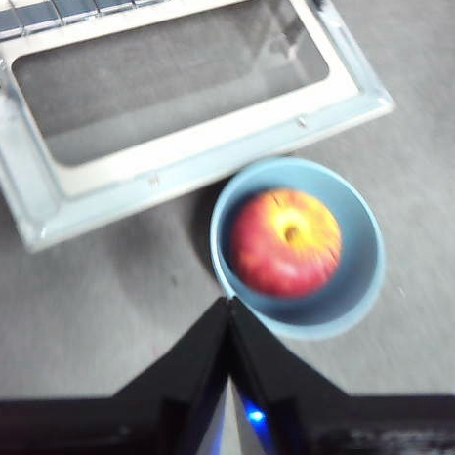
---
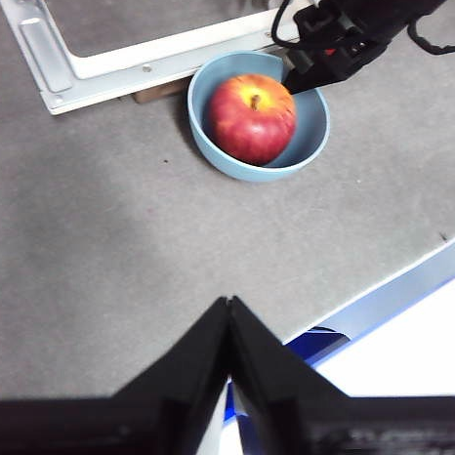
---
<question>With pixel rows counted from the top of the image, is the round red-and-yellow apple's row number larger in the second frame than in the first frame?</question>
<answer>no</answer>
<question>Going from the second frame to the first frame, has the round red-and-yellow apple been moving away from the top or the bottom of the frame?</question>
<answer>the top</answer>
